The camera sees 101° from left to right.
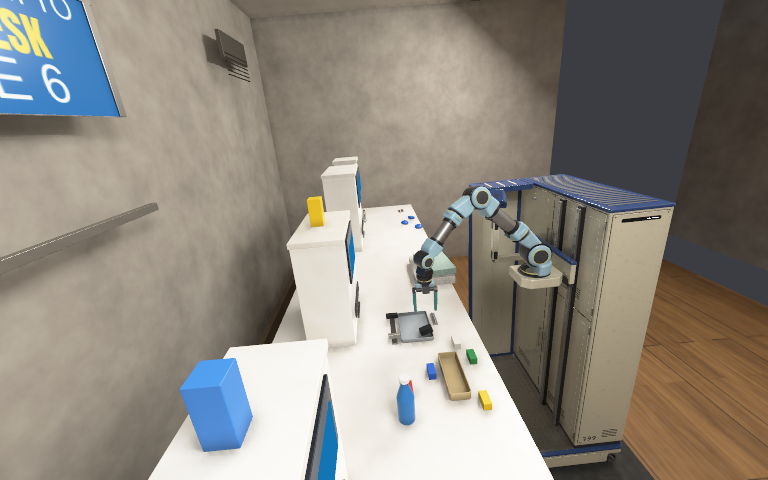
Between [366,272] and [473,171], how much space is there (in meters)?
2.530

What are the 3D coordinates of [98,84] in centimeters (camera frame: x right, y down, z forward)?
(-109.2, -59.5, 122.2)

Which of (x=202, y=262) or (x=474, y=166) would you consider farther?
(x=474, y=166)

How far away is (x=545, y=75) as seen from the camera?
3740mm

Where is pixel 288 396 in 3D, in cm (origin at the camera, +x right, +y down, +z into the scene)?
(-18.0, 29.5, 60.2)

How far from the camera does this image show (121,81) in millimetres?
1540

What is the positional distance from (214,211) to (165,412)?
128.8 centimetres

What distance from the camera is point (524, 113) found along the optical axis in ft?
12.710

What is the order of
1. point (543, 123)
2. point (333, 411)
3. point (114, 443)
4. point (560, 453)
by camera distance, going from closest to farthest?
point (333, 411)
point (114, 443)
point (560, 453)
point (543, 123)

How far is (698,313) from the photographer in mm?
2899

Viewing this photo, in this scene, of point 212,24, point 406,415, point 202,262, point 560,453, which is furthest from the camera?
point 212,24

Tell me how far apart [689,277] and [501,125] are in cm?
265.9

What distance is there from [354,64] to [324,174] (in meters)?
1.936

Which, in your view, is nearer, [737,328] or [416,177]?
[737,328]

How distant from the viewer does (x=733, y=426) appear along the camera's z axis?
74.41 inches

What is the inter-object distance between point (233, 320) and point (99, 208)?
4.378 ft

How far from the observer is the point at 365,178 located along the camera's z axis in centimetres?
405.5

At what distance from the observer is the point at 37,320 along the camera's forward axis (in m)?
1.075

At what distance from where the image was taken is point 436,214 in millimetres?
4261

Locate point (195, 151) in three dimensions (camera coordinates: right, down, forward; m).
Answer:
(-1.260, -0.591, 2.134)

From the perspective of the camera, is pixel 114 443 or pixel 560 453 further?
pixel 560 453

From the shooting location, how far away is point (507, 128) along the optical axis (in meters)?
3.925

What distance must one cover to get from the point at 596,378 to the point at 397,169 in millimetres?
3077
